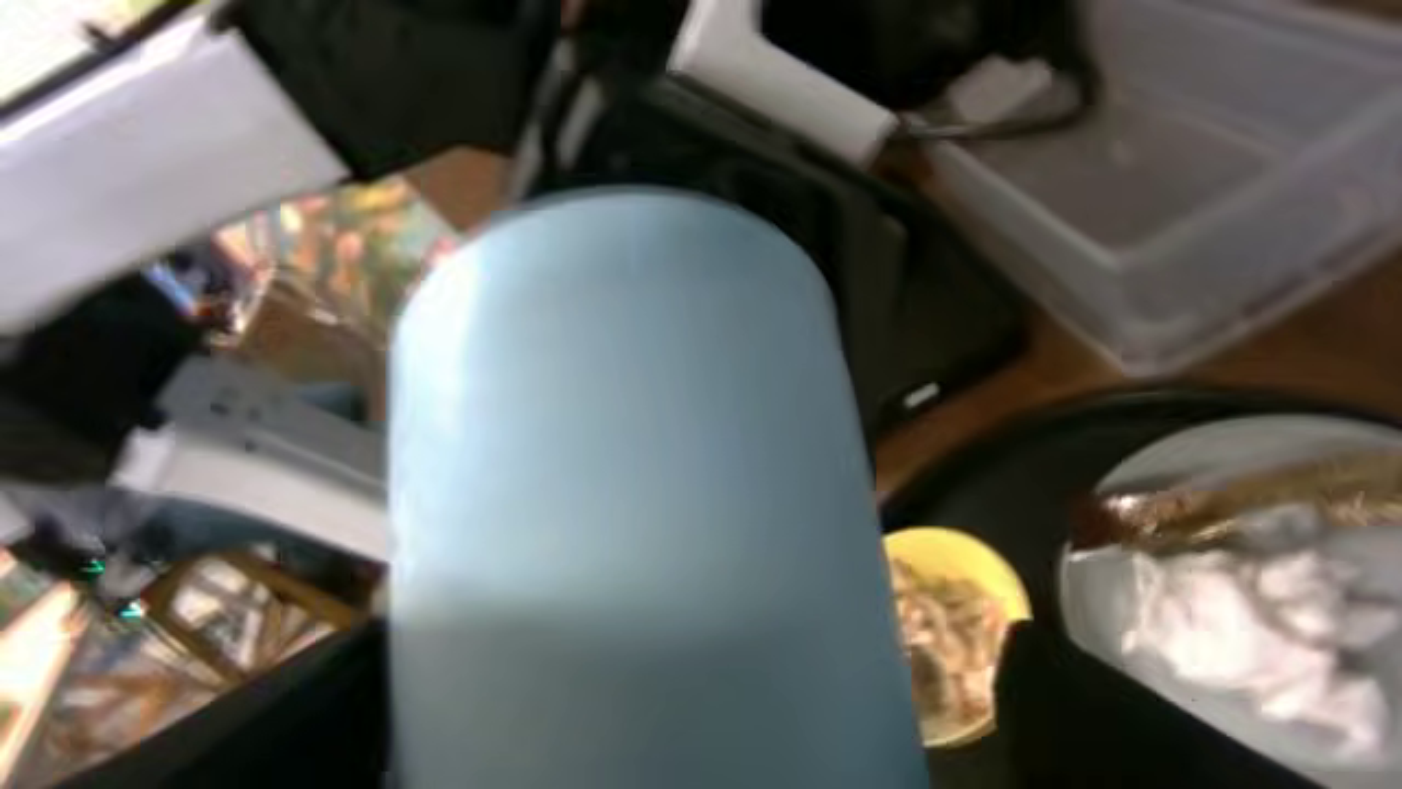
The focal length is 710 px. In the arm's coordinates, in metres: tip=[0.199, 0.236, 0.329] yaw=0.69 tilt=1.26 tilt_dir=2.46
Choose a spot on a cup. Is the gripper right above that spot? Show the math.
Cup: pixel (638, 505)
Spot straight below the gripper: (692, 653)
Error right in the picture ≈ 0.011 m (measured in the arm's xy plane; from this camera angle, the point appears left of the landing spot)
Error up in the picture ≈ 0.002 m
Picture right, in the arm's axes = (cos(yaw), sin(yaw)) = (cos(0.69), sin(0.69)) = (0.771, 0.637)
Picture up, in the arm's axes = (-sin(yaw), cos(yaw)) = (-0.637, 0.771)
Move = error right * picture right + error up * picture up = 0.011 * (0.771, 0.637) + 0.002 * (-0.637, 0.771) = (0.007, 0.009) m
New position = tip + move = (0.199, 0.236) + (0.007, 0.009) = (0.206, 0.245) m
Length of the move = sqrt(0.007^2 + 0.009^2) = 0.011 m
Lined up (within 0.02 m)? 0.011 < 0.02, so yes
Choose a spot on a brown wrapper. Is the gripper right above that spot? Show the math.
Brown wrapper: pixel (1227, 509)
Spot straight below the gripper: (692, 653)
Error right in the picture ≈ 0.120 m
Error up in the picture ≈ 0.166 m
Picture right, in the arm's axes = (cos(yaw), sin(yaw)) = (cos(0.69), sin(0.69)) = (0.771, 0.637)
Picture up, in the arm's axes = (-sin(yaw), cos(yaw)) = (-0.637, 0.771)
Move = error right * picture right + error up * picture up = 0.120 * (0.771, 0.637) + 0.166 * (-0.637, 0.771) = (-0.013, 0.204) m
New position = tip + move = (0.199, 0.236) + (-0.013, 0.204) = (0.186, 0.440) m
Length of the move = sqrt((-0.013)^2 + 0.204^2) = 0.204 m
Lined up (within 0.02 m)? 0.204 >= 0.02, so no
